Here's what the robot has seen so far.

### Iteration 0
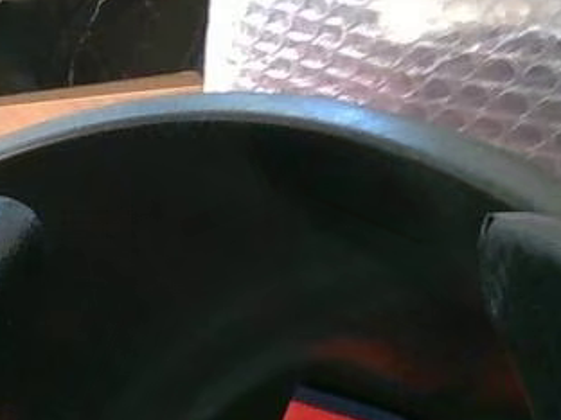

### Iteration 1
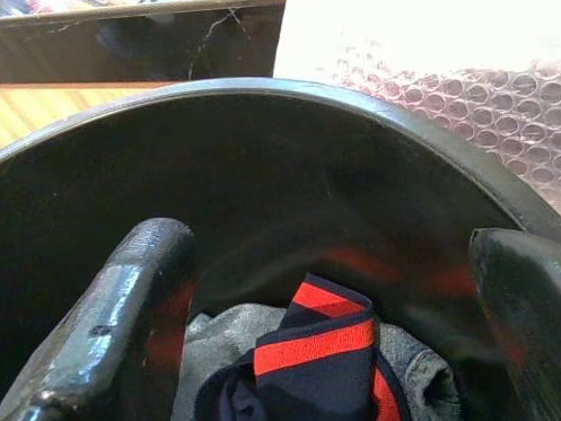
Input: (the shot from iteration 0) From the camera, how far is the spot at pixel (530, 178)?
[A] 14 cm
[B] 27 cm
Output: [A] 14 cm
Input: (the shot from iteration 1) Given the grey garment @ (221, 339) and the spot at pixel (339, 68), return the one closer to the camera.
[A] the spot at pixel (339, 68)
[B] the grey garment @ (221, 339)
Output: [A] the spot at pixel (339, 68)
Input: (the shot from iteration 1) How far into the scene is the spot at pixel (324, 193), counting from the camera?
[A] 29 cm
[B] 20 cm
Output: [B] 20 cm
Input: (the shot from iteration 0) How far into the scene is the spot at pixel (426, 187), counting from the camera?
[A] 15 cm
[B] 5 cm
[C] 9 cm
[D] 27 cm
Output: [A] 15 cm
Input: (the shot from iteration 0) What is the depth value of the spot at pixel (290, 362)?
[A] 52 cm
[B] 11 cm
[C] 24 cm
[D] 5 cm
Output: [C] 24 cm
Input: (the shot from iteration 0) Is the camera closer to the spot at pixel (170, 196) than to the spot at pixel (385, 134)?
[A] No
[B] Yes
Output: [A] No
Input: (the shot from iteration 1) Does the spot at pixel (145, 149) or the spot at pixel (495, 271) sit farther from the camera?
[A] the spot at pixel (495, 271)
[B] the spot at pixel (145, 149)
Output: [B] the spot at pixel (145, 149)
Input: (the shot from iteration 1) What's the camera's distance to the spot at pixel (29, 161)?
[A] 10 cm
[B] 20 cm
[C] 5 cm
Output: [B] 20 cm
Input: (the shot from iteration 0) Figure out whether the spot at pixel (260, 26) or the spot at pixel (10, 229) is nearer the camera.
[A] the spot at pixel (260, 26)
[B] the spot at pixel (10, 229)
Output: [B] the spot at pixel (10, 229)
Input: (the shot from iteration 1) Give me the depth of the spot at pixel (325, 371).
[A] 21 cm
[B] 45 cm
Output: [A] 21 cm
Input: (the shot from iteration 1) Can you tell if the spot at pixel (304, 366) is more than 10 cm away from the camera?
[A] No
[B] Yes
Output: [B] Yes
